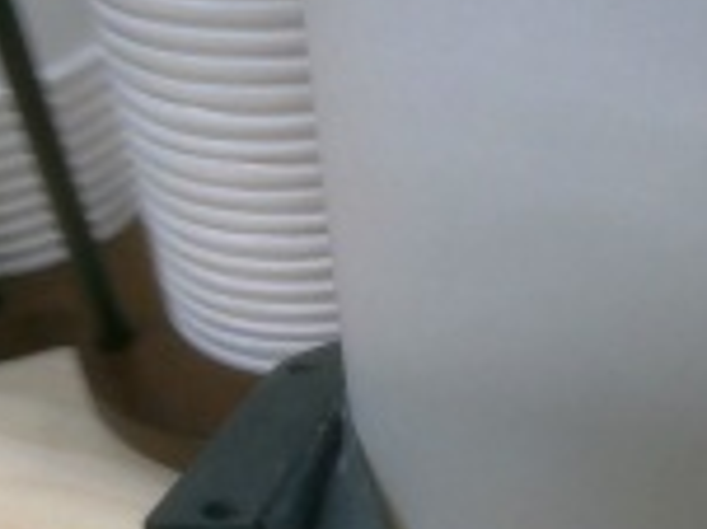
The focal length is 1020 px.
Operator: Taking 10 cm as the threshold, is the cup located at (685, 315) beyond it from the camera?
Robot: Nope.
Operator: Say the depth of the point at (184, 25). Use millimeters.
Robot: Somewhere near 184 mm.
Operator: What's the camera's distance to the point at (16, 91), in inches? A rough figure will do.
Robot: Close to 8 in.
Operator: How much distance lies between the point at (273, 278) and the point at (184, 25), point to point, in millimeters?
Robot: Approximately 50 mm.
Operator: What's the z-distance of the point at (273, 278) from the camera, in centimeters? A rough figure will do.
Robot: 21 cm from the camera.
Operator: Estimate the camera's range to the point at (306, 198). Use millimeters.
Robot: I'd estimate 196 mm.
